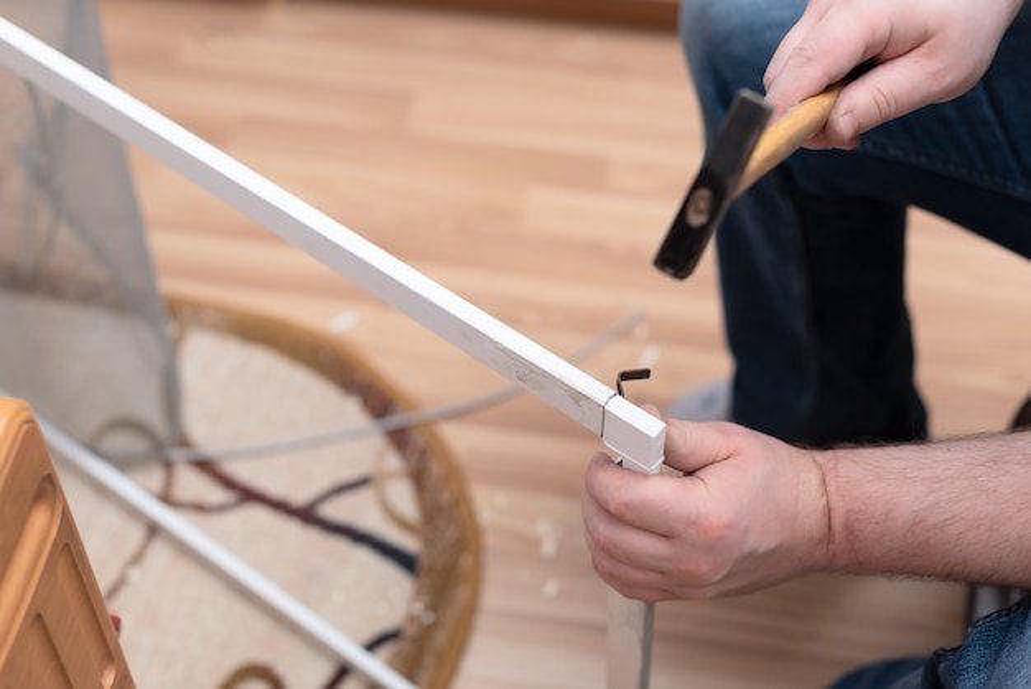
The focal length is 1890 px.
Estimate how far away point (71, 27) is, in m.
1.28
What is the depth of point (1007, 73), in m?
1.15
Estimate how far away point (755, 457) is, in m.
1.00
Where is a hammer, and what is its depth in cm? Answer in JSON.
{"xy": [737, 168], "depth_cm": 86.7}
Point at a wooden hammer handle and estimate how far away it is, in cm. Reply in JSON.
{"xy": [789, 134], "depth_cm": 94.3}
